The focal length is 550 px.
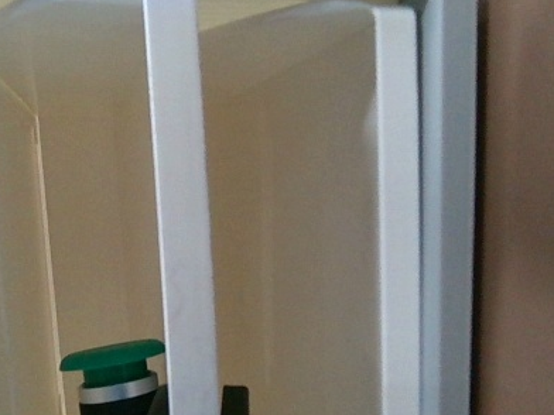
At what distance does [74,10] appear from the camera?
140mm

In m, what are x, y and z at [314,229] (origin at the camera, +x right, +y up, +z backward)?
(0.015, -0.009, -0.222)

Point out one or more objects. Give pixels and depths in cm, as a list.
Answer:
- green-capped button (110, 359): 19.0 cm

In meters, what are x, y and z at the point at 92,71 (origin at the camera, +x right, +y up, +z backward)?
(-0.076, 0.056, -0.224)

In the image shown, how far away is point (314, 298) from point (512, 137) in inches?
4.08

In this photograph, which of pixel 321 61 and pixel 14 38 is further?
pixel 321 61

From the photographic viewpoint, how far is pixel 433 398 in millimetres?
167

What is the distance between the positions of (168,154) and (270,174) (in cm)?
14.3

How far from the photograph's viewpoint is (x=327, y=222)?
20.8 centimetres

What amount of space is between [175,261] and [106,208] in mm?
296

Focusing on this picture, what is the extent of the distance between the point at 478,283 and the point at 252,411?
0.651 ft

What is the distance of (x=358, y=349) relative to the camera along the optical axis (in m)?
0.187

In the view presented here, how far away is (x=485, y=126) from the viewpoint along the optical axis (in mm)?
166

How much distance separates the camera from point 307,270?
232 mm

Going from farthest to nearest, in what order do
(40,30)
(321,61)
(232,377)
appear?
(232,377), (321,61), (40,30)

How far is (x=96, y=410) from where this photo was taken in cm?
18.2

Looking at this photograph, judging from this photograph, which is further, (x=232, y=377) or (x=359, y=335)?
(x=232, y=377)

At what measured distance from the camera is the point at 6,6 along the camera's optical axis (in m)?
0.140
